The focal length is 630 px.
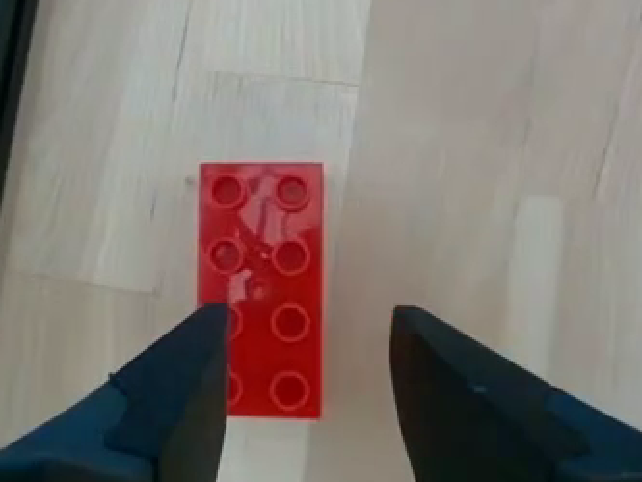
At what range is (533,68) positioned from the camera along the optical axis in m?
0.178

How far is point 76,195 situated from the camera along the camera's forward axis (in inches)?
6.97

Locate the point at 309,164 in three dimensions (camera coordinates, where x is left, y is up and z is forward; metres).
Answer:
(0.003, 0.019, 0.157)

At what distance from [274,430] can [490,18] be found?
130mm

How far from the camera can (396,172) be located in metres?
0.177

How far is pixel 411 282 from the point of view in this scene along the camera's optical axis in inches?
6.87

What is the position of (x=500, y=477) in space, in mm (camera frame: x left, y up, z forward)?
(-19, -25, 70)

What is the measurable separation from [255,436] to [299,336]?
39mm

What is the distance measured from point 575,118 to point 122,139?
5.01 inches

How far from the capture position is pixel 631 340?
6.82 inches

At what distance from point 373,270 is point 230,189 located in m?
0.046

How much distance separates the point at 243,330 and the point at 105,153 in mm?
69

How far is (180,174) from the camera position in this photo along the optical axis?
17.7 cm

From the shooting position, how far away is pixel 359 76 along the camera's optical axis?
0.178 metres

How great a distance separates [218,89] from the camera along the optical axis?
17.9 cm

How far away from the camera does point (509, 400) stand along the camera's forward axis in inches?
2.88

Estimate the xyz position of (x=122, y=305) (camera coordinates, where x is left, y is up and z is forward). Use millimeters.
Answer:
(57, -19, 175)

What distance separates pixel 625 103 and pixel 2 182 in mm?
178
